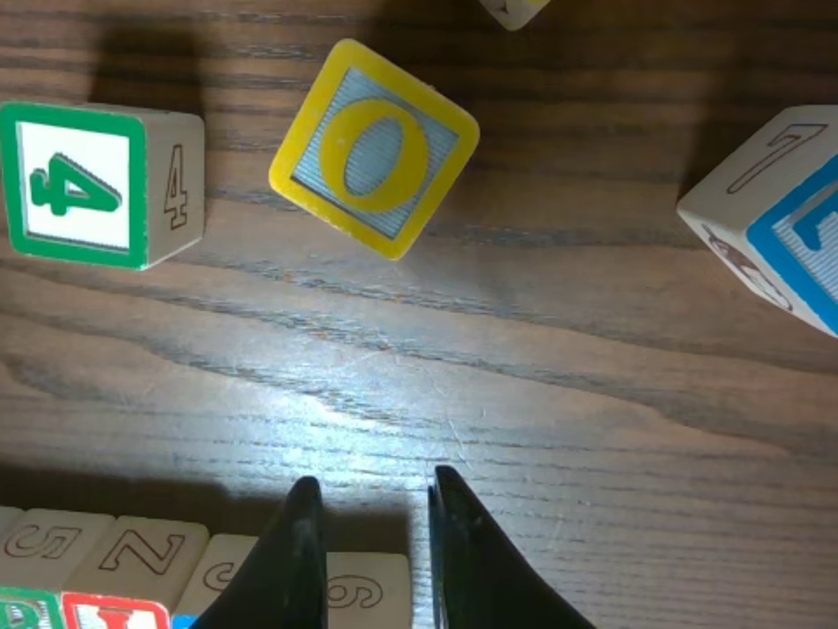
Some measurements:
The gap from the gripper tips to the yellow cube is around 6.5 cm.
